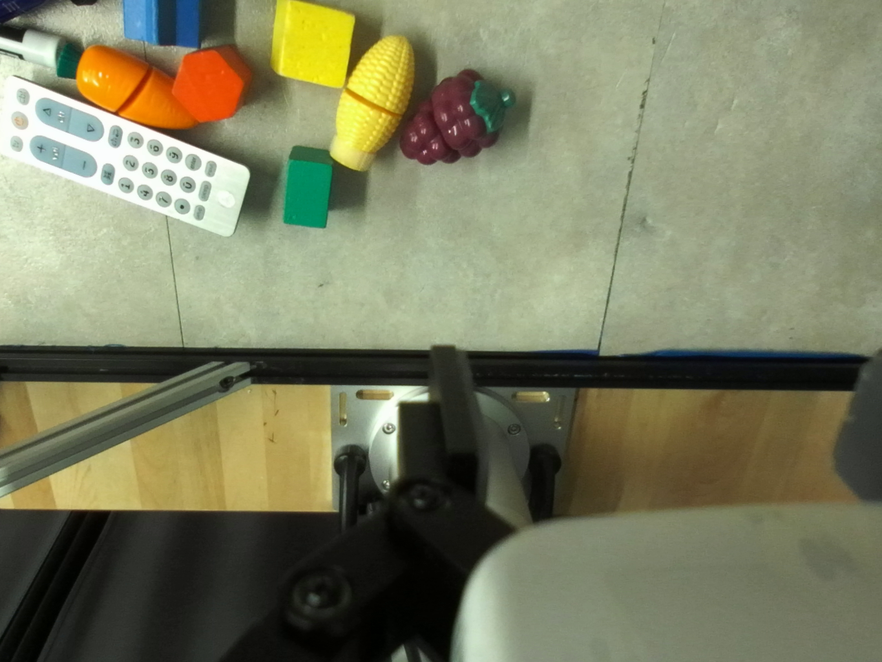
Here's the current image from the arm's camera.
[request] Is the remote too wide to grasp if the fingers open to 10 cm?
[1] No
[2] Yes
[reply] [1]
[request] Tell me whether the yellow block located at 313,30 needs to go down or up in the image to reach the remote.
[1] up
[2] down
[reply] [2]
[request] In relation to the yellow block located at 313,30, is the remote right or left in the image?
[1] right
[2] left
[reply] [2]
